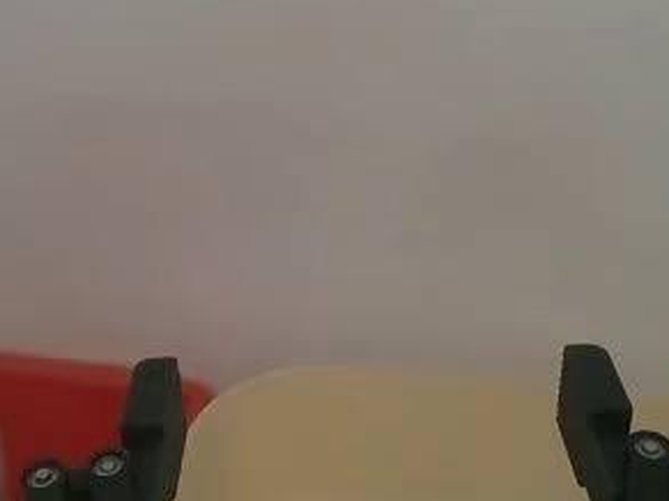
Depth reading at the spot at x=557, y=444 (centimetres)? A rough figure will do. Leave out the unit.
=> 41
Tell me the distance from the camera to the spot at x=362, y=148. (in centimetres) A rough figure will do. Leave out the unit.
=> 42
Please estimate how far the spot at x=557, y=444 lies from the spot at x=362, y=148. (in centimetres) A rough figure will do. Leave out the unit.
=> 16
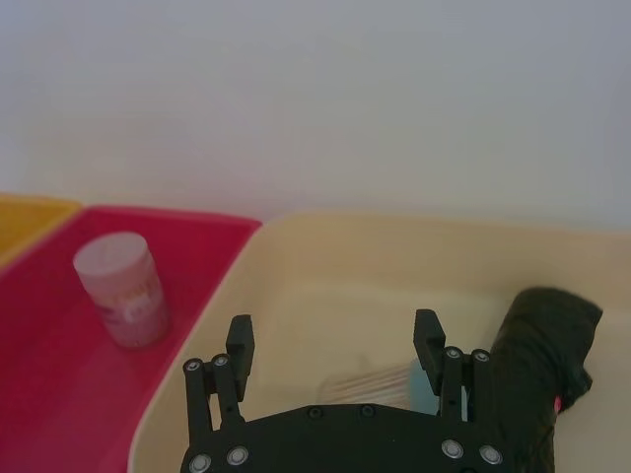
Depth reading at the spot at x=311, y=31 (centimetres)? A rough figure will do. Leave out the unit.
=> 30
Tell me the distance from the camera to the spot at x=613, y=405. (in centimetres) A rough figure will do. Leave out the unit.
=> 25
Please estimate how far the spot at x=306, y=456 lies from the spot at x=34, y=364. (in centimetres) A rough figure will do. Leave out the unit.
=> 28
